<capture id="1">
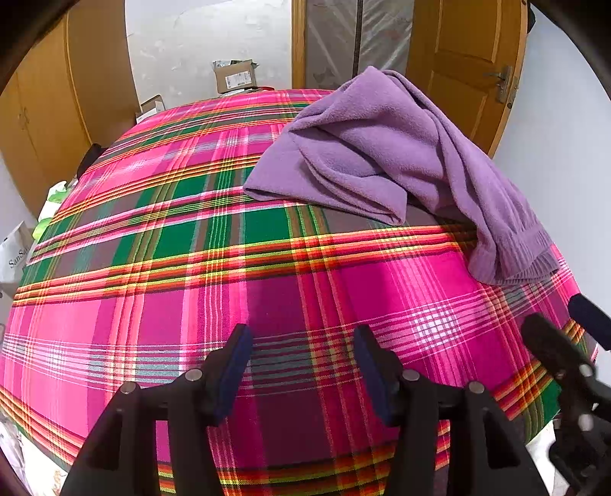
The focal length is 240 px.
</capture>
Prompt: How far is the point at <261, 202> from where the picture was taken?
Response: 7.5 inches.

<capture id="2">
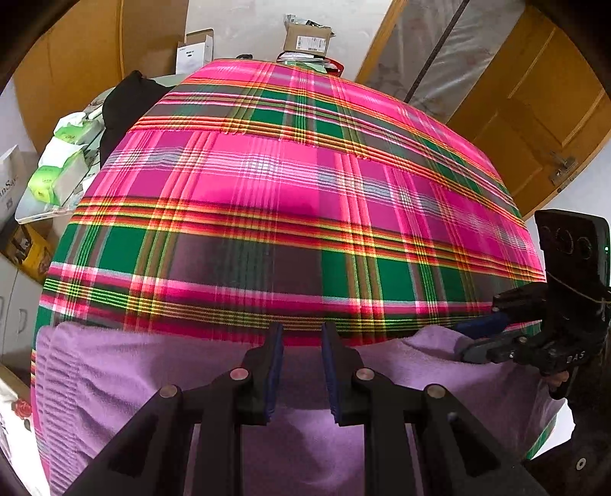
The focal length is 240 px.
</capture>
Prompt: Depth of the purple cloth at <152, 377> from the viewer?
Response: The camera is 4.1 inches from the purple cloth at <152, 377>.

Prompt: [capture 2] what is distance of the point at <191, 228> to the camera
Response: 6.2 inches, roughly.

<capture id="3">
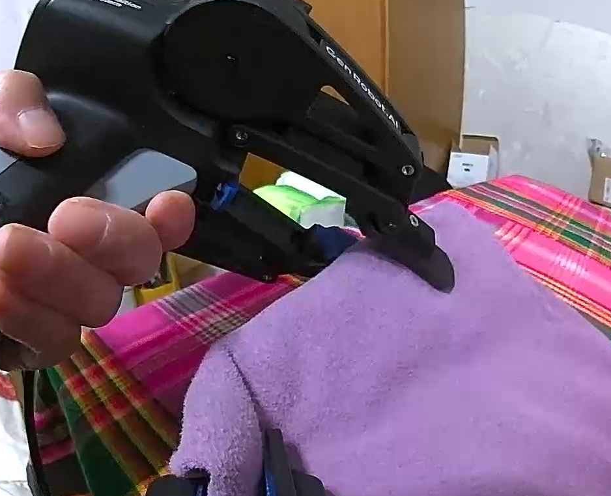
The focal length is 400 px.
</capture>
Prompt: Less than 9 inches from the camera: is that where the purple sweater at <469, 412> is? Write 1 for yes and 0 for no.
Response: 1

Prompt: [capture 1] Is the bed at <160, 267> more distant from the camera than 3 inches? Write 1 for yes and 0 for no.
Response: 1

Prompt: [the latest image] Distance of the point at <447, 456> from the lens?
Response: About 4.6 inches from the camera.

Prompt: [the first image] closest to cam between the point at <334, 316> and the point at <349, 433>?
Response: The point at <349, 433>, I think.

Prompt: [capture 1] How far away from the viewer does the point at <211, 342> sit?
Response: Looks like 4.9 inches.

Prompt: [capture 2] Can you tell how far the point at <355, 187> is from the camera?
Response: Around 8.7 inches.

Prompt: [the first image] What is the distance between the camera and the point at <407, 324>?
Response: 5.1 inches from the camera.

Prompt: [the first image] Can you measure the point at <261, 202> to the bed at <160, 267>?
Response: It comes to 3.8 inches.

